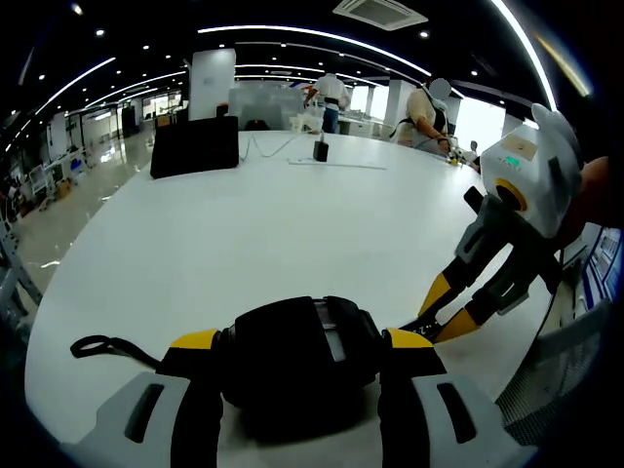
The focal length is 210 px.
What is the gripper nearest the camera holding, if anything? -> It is holding a black, rounded case-like object with a strap between its yellow-tipped fingers.
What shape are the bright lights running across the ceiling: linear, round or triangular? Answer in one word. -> Linear
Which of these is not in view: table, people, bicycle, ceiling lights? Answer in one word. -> Bicycle
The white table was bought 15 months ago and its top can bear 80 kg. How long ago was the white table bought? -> 15 months ago
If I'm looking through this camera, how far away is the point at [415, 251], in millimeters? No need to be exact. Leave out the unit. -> 270
